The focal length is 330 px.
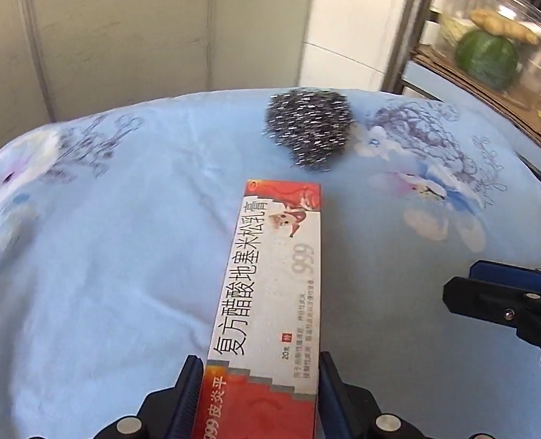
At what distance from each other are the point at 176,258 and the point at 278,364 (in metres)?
0.087

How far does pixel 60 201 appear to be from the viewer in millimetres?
184

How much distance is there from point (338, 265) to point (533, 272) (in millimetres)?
124

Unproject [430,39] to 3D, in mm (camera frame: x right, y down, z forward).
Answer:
(248, -297, 424)

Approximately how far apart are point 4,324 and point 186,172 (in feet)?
0.481

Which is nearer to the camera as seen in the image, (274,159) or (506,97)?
(274,159)

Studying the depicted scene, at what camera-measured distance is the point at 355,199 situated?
21.9cm

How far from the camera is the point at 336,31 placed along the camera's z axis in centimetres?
88.6

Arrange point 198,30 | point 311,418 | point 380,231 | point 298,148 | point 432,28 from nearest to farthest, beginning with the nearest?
point 311,418 → point 380,231 → point 298,148 → point 432,28 → point 198,30

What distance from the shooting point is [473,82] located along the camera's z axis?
14.81 inches

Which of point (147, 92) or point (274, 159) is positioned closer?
point (274, 159)

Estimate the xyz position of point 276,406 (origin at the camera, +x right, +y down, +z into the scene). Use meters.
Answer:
(0.002, 0.060, 0.095)

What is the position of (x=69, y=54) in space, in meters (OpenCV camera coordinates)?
(-0.362, -0.330, 0.479)

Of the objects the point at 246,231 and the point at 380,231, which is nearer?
the point at 246,231

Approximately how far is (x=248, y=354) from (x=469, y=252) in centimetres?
17.9

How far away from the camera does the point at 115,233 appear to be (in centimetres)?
17.5

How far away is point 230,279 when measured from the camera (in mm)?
133

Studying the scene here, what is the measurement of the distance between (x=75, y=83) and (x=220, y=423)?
26.01 inches

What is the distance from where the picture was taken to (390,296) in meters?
0.169

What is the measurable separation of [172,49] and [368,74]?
0.562 metres

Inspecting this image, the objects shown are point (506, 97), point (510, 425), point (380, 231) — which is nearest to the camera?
point (510, 425)

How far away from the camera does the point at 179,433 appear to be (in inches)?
2.90

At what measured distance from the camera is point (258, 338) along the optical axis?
113mm
